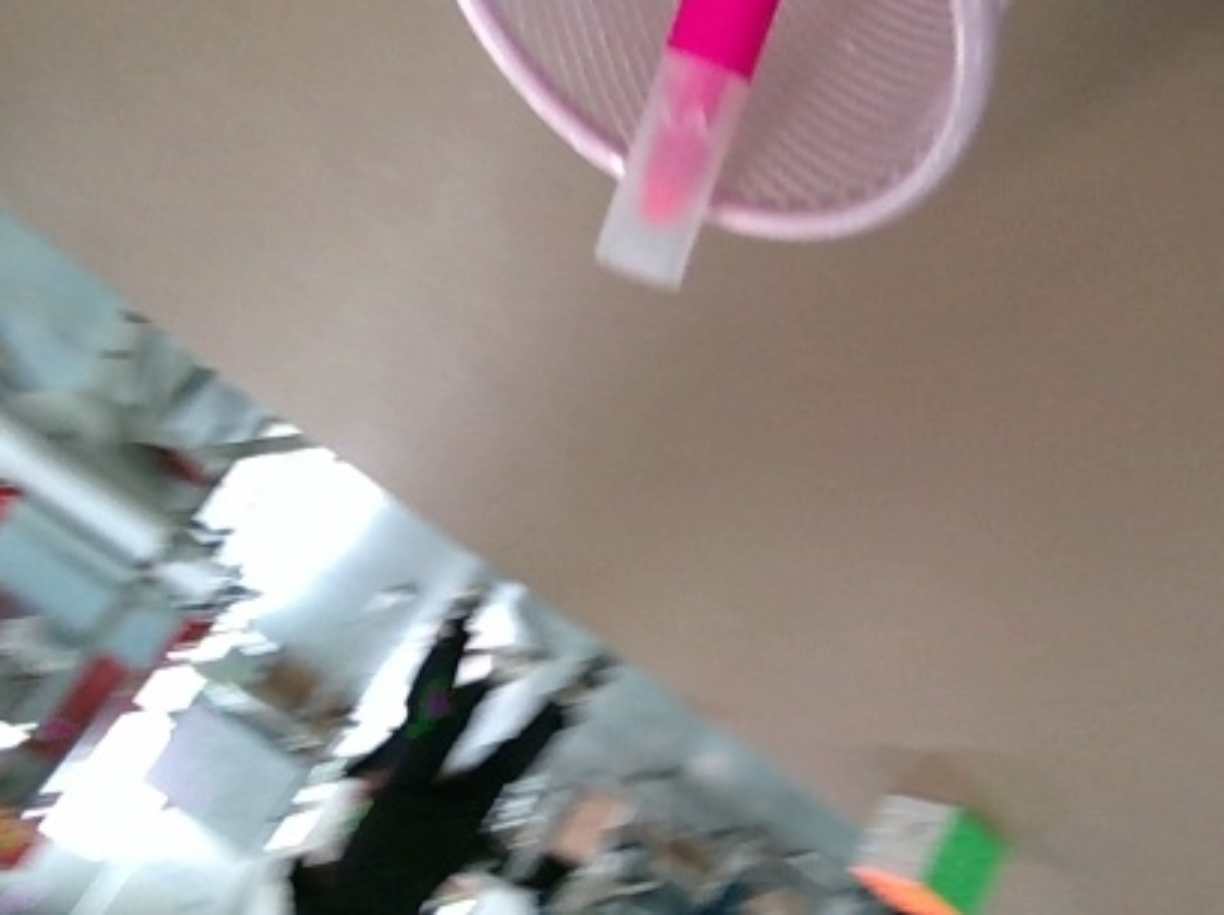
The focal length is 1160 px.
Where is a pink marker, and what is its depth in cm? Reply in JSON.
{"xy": [680, 115], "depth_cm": 15.4}
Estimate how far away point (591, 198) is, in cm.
38.3
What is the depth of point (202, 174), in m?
0.517
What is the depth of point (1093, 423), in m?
0.349
